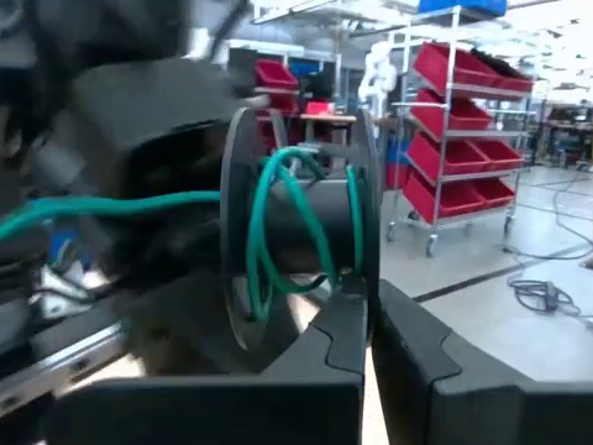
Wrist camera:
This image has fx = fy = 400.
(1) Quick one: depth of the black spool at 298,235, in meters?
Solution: 0.118 m from the camera.
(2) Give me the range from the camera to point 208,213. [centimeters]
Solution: Estimated at 16.4 cm.
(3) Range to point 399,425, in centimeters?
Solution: Depth: 7.3 cm.
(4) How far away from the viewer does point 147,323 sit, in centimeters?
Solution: Close to 13.6 cm.
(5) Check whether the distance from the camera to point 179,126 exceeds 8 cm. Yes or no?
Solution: yes
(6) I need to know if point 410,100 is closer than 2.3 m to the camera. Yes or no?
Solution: no
